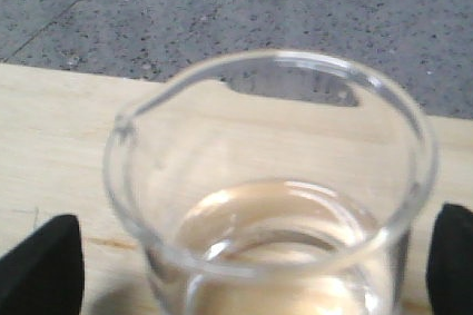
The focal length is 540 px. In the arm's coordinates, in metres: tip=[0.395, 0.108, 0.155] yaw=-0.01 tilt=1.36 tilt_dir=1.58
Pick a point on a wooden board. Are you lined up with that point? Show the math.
Wooden board: pixel (3, 139)
Where the gripper would land if lowered straight down: (264, 247)
Error right in the image ≈ -0.086 m
Error up in the image ≈ 0.065 m
Image right, in the arm's axes = (cos(yaw), sin(yaw)) = (cos(-0.01), sin(-0.01)) = (1.000, -0.010)
Image up, in the arm's axes = (-sin(yaw), cos(yaw)) = (0.010, 1.000)
Move = error right × image right + error up × image up = -0.086 × (1.000, -0.010) + 0.065 × (0.010, 1.000) = (-0.085, 0.066) m
New position = tip + move = (0.395, 0.108) + (-0.085, 0.066) = (0.310, 0.174) m
Length of the move = √((-0.085)² + 0.066²) = 0.108 m
Lined up (within 0.02 m)? 0.108 ≥ 0.02, so no
